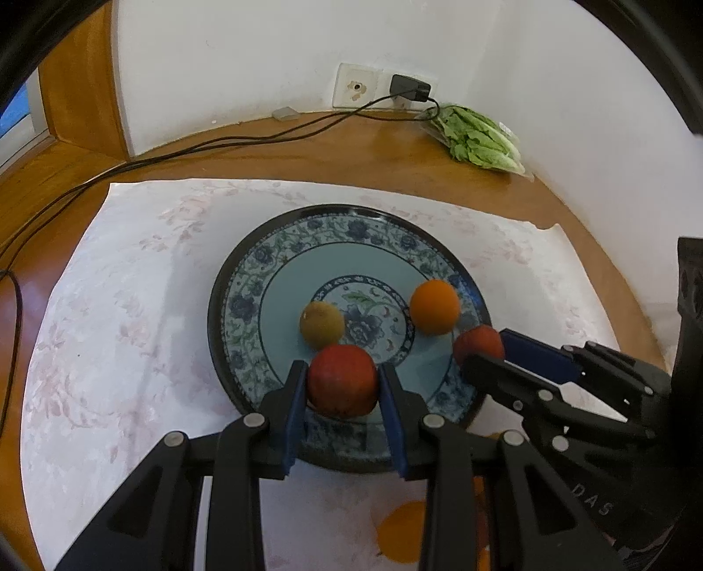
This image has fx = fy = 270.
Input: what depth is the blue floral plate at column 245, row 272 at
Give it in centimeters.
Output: About 16 cm.
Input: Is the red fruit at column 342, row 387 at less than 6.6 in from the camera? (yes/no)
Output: Yes.
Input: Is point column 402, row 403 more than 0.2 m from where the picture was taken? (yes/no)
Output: No.
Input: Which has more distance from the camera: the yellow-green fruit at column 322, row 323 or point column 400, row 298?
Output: Point column 400, row 298.
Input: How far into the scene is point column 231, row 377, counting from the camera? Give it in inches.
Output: About 5 in.
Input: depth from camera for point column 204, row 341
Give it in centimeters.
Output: About 14 cm.
